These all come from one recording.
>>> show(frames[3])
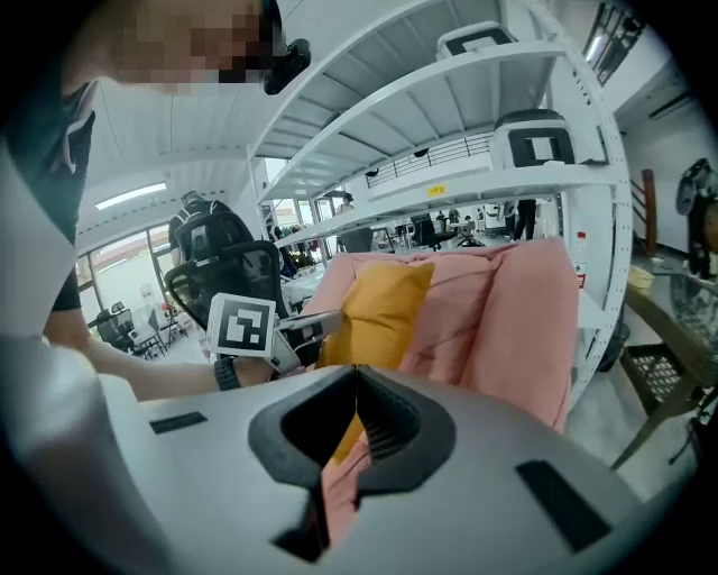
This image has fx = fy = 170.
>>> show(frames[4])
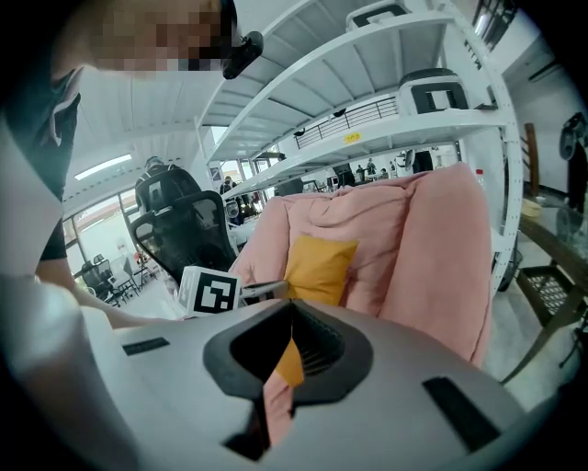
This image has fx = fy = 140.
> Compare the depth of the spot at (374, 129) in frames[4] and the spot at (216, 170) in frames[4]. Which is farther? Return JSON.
{"answer": "spot at (216, 170) in frames[4]"}
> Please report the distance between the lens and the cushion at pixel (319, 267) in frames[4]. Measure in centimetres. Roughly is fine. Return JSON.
{"answer_cm": 27}
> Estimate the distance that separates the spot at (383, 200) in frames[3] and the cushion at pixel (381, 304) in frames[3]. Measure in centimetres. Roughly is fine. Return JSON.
{"answer_cm": 48}
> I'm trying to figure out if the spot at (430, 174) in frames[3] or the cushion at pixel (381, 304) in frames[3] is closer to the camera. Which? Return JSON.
{"answer": "cushion at pixel (381, 304) in frames[3]"}
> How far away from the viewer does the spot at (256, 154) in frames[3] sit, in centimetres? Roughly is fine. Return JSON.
{"answer_cm": 112}
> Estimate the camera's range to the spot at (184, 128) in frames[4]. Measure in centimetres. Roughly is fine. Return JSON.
{"answer_cm": 189}
